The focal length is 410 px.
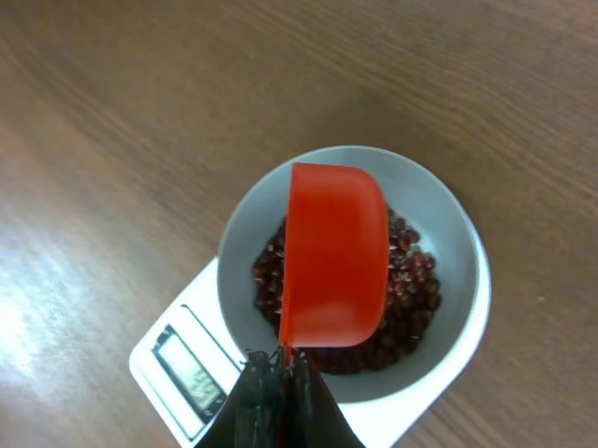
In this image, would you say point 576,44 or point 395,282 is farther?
point 576,44

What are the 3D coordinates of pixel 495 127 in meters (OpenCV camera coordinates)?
(0.132, -0.065, 0.277)

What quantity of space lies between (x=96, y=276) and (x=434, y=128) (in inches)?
11.08

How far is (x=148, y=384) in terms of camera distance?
0.875 ft

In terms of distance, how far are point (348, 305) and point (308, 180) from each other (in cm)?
3.6

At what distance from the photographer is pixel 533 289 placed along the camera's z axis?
0.792 ft

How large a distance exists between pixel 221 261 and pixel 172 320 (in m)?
0.089

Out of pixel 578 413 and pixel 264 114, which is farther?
pixel 264 114

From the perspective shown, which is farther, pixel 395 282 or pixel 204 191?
pixel 204 191

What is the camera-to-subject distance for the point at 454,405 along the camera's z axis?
23.3 centimetres

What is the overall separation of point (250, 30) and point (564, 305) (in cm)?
31.8

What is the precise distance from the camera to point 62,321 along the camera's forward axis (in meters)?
0.316

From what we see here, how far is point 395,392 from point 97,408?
0.228m

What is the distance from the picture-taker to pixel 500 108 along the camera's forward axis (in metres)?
0.280

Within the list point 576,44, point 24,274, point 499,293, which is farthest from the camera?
point 24,274

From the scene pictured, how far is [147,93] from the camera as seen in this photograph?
1.209 ft

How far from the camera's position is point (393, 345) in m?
0.205

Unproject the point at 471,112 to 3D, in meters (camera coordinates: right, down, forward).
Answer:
(0.119, -0.077, 0.285)

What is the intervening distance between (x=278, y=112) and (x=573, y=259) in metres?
0.225

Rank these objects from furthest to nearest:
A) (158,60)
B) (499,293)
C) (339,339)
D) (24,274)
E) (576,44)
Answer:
(158,60) > (24,274) > (576,44) > (499,293) > (339,339)

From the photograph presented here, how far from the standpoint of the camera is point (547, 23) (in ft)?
0.957

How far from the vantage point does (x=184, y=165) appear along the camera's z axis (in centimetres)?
33.3

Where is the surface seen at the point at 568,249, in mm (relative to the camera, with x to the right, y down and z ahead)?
(159, 15, 243)
